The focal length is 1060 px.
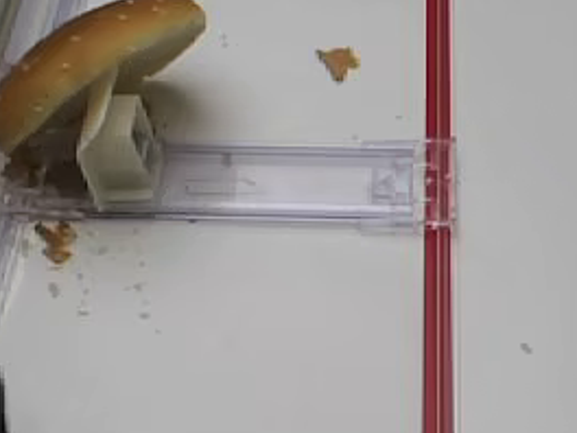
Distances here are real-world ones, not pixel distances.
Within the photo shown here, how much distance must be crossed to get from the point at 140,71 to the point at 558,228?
0.540 feet

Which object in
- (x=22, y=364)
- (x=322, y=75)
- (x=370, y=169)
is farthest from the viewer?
(x=322, y=75)

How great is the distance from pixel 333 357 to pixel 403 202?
0.069 m

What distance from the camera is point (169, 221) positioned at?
0.408 m

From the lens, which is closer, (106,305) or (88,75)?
(88,75)

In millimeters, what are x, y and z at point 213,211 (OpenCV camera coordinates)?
(-29, -2, 408)

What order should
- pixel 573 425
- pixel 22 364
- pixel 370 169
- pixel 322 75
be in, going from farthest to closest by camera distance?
1. pixel 322 75
2. pixel 370 169
3. pixel 22 364
4. pixel 573 425

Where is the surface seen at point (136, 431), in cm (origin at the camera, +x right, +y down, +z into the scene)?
(-5.0, 7.1, 36.2)

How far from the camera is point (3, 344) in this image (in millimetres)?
385

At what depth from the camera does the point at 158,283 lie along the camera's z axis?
0.393 m

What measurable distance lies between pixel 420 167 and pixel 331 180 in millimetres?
35

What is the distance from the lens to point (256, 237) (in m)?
0.401

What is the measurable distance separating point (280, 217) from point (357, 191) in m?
0.031

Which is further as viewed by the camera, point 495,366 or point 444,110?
point 444,110

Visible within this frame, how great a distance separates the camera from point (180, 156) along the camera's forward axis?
42.4 cm

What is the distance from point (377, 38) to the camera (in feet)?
1.482

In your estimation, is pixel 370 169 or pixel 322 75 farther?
pixel 322 75

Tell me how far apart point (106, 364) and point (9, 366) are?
0.110 feet

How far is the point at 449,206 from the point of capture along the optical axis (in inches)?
15.78

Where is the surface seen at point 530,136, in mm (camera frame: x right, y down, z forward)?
(95, -31, 416)

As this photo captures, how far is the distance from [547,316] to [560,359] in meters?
0.017

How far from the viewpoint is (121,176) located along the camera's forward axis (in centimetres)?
39.3

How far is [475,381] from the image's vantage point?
1.187 ft
